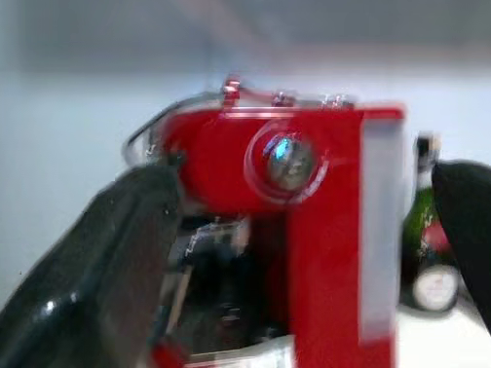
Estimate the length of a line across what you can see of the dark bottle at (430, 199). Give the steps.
True size ≈ 23.6 cm
Edge pixels: (429, 311), (432, 135)
Size in pixels = √((432 - 429)² + (311 - 135)²) = 176 px
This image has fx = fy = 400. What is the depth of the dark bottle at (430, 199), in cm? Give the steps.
Depth = focal length · true size / size in pixels = 400 · 23.6 / 176 = 53.6 cm
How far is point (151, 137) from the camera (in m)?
0.418
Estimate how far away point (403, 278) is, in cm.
53.4
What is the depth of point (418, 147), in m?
0.556
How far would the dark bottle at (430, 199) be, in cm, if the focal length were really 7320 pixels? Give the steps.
Depth = focal length · true size / size in pixels = 7320 · 23.6 / 176 = 981.5 cm
